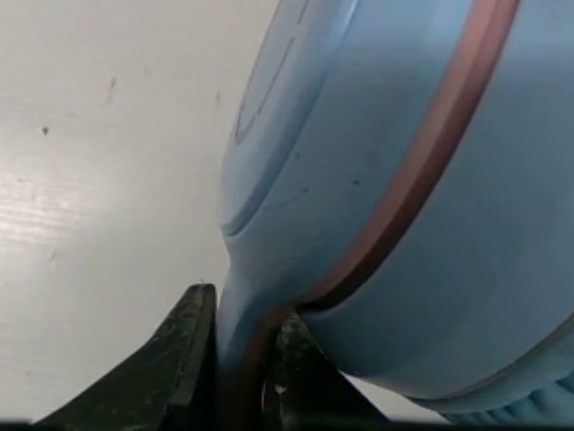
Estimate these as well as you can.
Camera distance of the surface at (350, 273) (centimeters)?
10.1 centimeters or so.
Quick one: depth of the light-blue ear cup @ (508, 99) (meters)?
The depth is 0.085 meters.
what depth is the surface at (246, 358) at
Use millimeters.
Close to 112 millimeters.
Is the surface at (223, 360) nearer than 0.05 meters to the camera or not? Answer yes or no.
No
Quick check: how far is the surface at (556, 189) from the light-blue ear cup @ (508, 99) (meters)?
The distance is about 0.012 meters.
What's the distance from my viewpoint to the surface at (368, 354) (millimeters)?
Looks like 107 millimeters.
